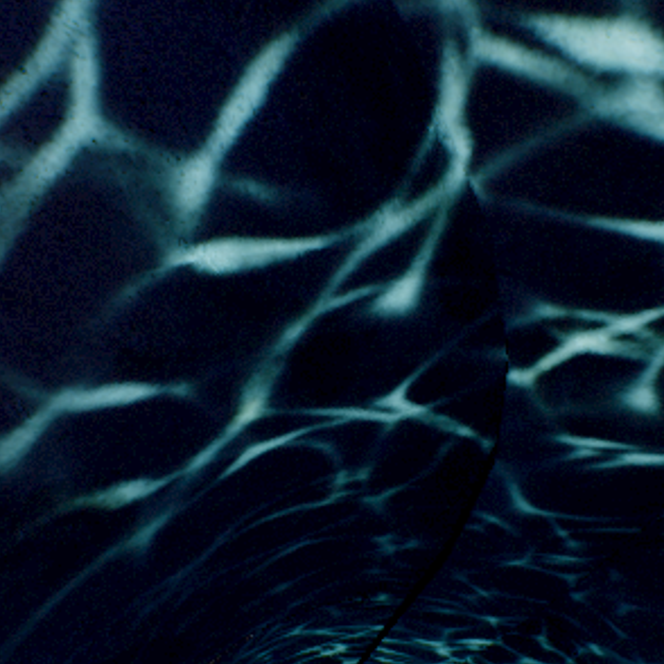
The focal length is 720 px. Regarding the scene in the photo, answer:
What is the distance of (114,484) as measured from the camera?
95.4 inches

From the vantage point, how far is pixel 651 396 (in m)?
2.55

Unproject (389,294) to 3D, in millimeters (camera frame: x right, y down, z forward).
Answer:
(191, -104, 2403)

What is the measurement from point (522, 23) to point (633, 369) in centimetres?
128

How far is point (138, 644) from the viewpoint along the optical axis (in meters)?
3.37

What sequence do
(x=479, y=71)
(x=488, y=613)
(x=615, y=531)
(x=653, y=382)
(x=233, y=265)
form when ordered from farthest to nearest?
(x=488, y=613)
(x=615, y=531)
(x=653, y=382)
(x=233, y=265)
(x=479, y=71)

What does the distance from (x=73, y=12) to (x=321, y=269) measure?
2.95 feet

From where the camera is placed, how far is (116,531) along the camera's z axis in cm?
256

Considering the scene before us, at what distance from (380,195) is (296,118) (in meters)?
0.32

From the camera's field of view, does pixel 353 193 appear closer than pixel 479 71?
No

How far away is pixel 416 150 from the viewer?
204 centimetres

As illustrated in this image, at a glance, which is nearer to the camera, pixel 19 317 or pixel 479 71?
pixel 479 71

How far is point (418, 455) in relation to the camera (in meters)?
3.28

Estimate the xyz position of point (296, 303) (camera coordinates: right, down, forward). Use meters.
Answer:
(-0.11, -0.07, 2.33)

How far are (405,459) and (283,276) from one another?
1.38 metres

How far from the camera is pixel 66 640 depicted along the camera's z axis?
8.82 ft

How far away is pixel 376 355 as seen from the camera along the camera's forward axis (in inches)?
102

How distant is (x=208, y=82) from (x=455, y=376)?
4.67ft

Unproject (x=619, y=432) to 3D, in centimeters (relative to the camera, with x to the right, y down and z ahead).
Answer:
(113, 40, 277)

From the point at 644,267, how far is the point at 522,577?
2.73 m

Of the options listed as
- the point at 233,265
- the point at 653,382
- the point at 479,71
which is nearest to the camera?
the point at 479,71

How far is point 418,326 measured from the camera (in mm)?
2534

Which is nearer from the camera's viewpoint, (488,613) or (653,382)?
(653,382)
